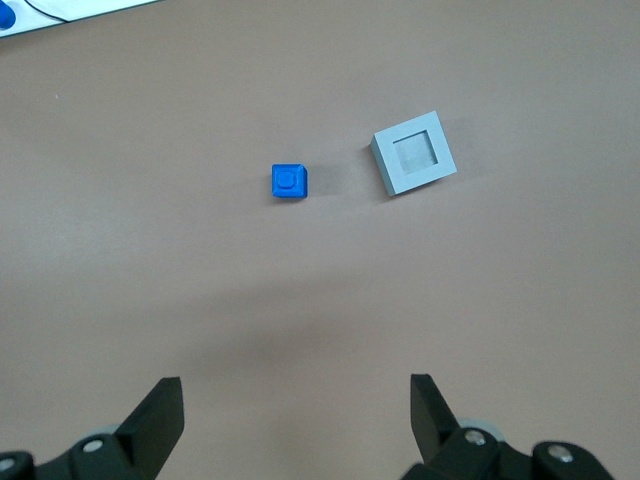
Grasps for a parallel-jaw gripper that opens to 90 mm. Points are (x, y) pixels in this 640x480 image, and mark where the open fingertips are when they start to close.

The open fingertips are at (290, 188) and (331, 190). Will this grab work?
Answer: No

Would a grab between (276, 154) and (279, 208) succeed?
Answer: Yes

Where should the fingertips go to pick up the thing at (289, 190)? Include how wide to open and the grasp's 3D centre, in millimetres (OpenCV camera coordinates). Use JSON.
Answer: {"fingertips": [[268, 181], [311, 182]], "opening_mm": 65, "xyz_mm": [-53, -88, 581]}

